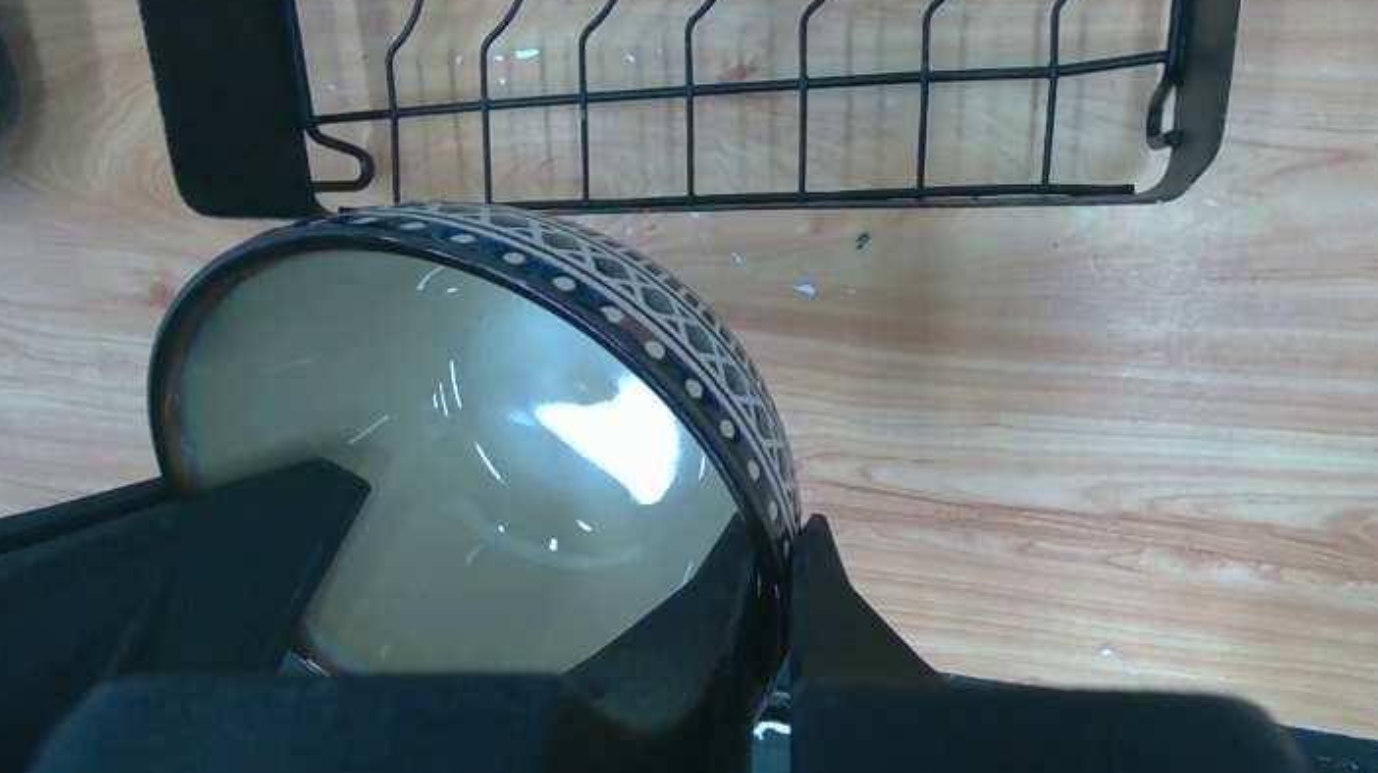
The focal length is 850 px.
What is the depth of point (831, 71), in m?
0.26
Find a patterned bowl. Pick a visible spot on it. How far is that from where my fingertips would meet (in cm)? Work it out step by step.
Where the fingertips would meet: pixel (783, 532), depth: about 14.9 cm
Patterned bowl: pixel (452, 346), depth: about 16.3 cm
Forward = object depth - fingertip depth = 16.3 - 14.9 = 1.4 cm
Right of the fingertips: about -6.5 cm
Down from the fingertips: about -3.4 cm
Distance = sqrt(forward^2 + right^2 + down^2) = sqrt(1.4^2 + (-6.5)^2 + (-3.4)^2) = 7.5 cm
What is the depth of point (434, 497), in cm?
17.7
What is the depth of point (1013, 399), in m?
0.28
